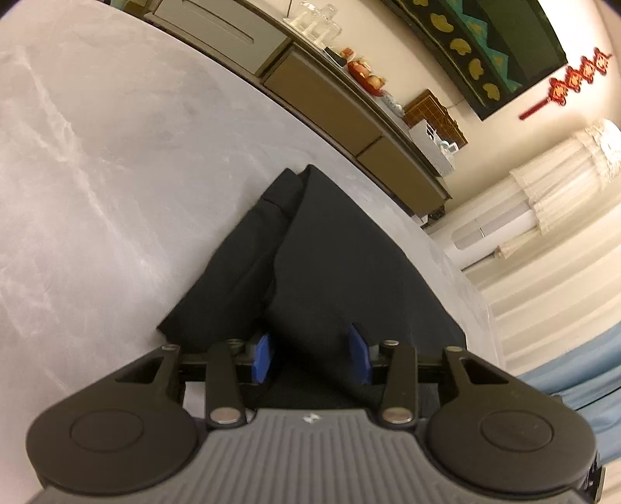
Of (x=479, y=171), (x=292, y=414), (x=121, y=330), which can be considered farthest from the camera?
(x=479, y=171)

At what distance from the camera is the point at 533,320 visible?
4.448 ft

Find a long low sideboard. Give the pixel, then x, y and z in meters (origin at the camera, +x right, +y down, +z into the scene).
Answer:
[330, 105], at (0.075, -0.704, 1.137)

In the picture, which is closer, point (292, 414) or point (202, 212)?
point (292, 414)

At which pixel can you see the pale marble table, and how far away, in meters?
[97,175], 0.140 meters

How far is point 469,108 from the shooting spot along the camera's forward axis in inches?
53.71

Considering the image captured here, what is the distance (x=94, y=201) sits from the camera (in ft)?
0.436

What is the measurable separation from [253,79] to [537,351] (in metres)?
2.032

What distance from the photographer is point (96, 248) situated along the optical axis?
0.412 feet

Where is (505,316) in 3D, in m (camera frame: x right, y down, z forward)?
(1.215, 0.323, 1.523)

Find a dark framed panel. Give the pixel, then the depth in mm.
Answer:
(493, 50), 995 mm

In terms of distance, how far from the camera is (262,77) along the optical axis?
3.464ft

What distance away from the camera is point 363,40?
114.8 cm

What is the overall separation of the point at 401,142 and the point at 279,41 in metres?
0.741

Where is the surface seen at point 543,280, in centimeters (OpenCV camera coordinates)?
(144.2, 9.7, 139.6)

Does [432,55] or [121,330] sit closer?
[121,330]

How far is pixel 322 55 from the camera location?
0.974 meters

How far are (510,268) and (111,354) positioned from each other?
206.2 cm

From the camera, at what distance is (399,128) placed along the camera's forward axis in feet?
4.018

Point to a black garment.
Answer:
(342, 279)

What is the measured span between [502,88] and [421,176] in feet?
2.558
